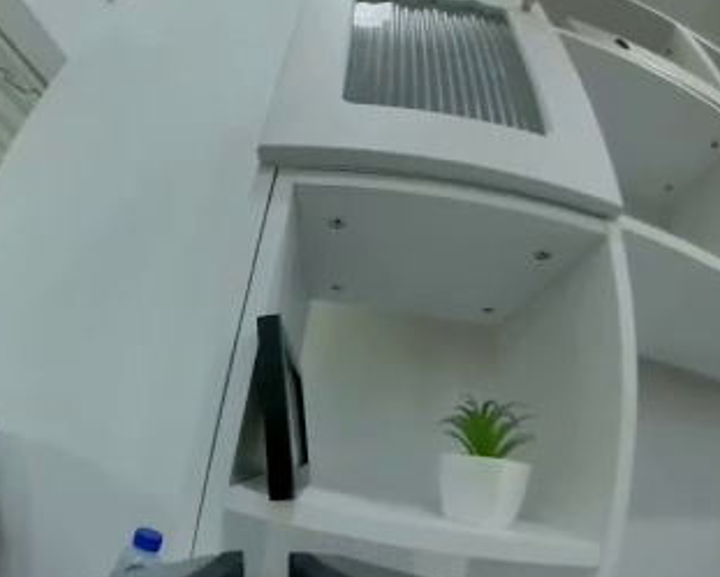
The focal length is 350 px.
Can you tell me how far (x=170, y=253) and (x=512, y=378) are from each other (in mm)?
640

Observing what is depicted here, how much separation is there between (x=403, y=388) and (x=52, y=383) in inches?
27.45

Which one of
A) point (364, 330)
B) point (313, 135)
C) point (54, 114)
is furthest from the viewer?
point (54, 114)

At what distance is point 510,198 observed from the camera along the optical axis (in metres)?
0.285

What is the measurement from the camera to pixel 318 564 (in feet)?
0.264

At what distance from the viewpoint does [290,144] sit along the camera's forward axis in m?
0.274

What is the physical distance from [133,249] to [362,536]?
2.403ft

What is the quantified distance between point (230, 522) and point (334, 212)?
25.7cm

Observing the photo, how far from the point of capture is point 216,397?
203 mm

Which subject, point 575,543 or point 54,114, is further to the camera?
point 54,114

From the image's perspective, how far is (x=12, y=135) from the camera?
1.649 meters

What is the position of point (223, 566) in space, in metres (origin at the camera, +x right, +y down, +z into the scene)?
(-0.036, 0.078, 0.073)

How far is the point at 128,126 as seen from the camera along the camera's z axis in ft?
2.805

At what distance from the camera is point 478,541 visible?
0.178 m

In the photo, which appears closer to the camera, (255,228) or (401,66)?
(255,228)

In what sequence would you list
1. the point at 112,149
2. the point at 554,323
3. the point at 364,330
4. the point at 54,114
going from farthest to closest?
the point at 54,114
the point at 112,149
the point at 364,330
the point at 554,323

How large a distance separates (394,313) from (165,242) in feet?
1.608

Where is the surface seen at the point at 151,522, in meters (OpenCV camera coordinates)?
(-0.339, 0.385, 0.425)

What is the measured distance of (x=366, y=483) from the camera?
1.409 ft

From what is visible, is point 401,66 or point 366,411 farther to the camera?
point 366,411

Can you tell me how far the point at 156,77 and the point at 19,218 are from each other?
1.982ft

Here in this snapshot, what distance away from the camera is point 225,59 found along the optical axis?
0.963m

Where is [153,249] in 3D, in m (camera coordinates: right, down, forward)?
(-0.420, -0.101, 0.662)
